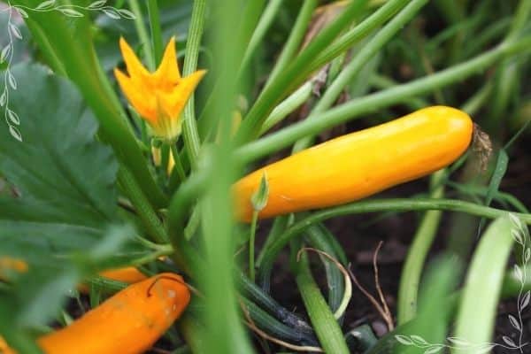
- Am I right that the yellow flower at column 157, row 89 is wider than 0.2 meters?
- no
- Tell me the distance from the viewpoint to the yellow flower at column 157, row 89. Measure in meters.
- 0.771 meters
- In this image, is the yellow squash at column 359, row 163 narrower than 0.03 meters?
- no
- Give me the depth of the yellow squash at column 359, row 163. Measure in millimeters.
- 824 millimeters
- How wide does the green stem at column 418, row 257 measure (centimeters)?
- 1.5 centimeters
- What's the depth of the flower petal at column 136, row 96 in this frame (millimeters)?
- 772 millimeters
